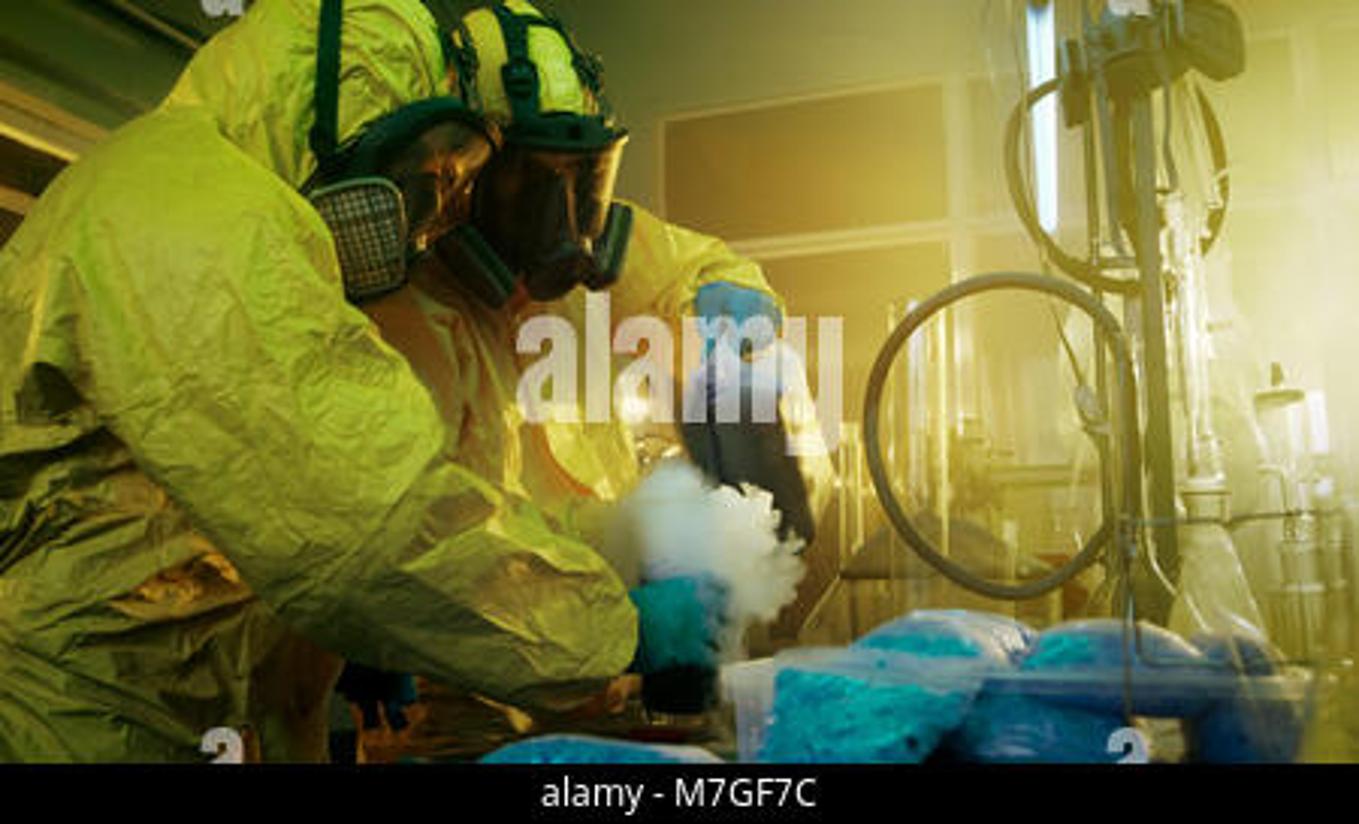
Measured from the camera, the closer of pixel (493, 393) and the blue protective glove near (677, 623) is the blue protective glove near (677, 623).
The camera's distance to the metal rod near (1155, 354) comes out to 1.41 m.
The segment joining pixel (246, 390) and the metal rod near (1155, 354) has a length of 0.87 m.
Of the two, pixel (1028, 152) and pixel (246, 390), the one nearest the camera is pixel (246, 390).
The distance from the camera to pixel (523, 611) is 1.40 m.
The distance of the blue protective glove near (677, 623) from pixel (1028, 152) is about 0.65 m.
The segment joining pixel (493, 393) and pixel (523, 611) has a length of 0.56 m.
